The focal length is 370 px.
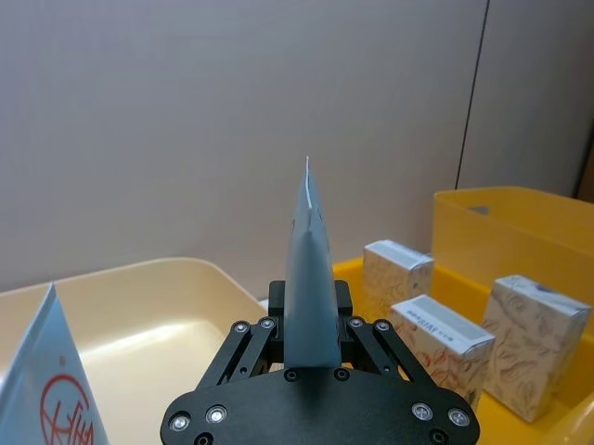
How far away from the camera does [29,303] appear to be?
309 millimetres

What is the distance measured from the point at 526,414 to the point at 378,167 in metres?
0.324

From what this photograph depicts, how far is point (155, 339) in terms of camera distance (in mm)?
369

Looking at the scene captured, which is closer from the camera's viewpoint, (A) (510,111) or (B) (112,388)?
(B) (112,388)

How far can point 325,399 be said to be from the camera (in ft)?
0.386

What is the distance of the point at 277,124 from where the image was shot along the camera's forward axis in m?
0.401

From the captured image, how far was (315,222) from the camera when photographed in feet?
0.450

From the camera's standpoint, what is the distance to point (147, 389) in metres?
0.313

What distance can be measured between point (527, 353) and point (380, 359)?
214 millimetres

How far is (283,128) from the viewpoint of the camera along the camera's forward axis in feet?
1.334

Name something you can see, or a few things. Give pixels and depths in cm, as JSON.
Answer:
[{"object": "tube", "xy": [310, 270], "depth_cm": 13.5}]

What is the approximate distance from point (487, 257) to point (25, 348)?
0.463 meters

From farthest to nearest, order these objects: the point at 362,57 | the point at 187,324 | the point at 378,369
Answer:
the point at 362,57
the point at 187,324
the point at 378,369

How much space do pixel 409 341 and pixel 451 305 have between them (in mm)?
161

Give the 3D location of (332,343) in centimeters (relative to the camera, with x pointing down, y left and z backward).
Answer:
(4.6, -1.4, -14.0)

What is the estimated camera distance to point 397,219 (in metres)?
0.564

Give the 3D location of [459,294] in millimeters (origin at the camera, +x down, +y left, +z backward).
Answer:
(74, -172, -383)

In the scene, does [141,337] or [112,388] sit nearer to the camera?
[112,388]
